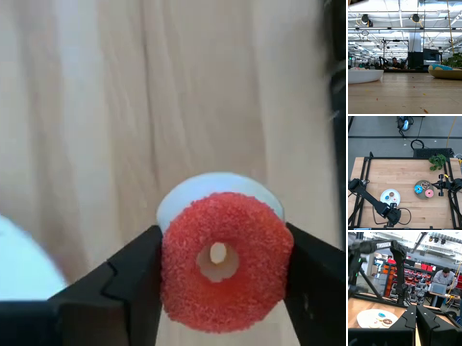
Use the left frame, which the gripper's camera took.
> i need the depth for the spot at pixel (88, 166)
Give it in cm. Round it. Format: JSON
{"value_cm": 20}
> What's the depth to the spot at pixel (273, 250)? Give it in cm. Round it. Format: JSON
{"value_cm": 9}
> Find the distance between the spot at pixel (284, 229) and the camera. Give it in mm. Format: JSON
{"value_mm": 88}
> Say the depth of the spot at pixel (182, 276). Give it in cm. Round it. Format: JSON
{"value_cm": 9}
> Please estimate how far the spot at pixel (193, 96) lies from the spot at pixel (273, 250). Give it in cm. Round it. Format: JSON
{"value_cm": 14}
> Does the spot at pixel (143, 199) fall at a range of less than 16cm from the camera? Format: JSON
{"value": false}
